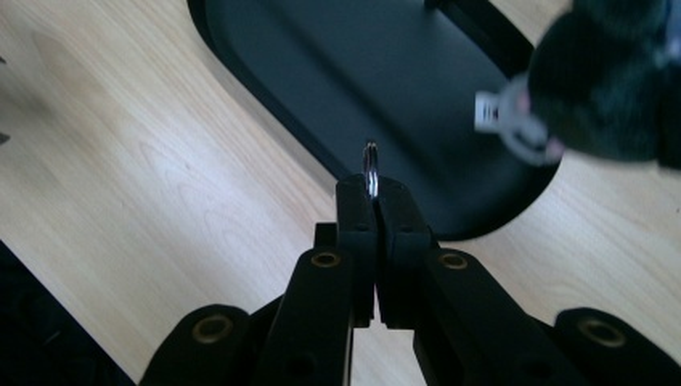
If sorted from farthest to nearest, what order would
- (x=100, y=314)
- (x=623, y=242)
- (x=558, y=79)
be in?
1. (x=100, y=314)
2. (x=623, y=242)
3. (x=558, y=79)

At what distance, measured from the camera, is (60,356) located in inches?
13.43

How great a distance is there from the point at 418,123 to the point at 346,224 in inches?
7.74

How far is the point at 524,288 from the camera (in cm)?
25.7

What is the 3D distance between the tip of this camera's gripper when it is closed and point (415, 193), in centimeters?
15.6

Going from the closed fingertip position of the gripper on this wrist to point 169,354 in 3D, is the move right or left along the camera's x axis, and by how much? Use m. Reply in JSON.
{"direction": "left", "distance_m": 0.034}

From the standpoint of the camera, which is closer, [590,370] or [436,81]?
[590,370]

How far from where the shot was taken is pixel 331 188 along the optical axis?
266 mm

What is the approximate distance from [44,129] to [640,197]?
1.519 ft

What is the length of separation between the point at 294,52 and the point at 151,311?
0.759 ft

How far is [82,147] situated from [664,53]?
1.171 ft

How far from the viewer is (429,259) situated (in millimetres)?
74

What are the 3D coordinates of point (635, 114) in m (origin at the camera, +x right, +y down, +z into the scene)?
(0.112, -0.030, 0.132)

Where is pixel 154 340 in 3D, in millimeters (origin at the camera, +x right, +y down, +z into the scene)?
(-146, 117, 275)

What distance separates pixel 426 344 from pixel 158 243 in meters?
0.259

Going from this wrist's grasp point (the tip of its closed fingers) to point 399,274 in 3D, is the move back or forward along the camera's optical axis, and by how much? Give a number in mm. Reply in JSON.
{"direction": "back", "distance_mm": 33}

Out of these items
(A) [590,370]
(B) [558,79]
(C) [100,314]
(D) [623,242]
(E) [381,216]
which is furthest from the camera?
(C) [100,314]

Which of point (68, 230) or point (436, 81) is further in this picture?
point (68, 230)

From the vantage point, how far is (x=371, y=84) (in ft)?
0.859

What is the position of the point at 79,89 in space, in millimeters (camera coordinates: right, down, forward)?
(-210, -83, 279)

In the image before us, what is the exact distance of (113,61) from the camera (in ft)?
0.909

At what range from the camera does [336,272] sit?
2.74 inches

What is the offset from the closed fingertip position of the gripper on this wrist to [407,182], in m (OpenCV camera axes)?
(0.041, -0.014, 0.149)

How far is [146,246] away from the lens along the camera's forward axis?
0.904 ft

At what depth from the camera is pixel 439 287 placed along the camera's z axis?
0.215 feet

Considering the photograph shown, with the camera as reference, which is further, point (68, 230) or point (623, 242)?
point (68, 230)

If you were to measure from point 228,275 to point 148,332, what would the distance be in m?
0.080
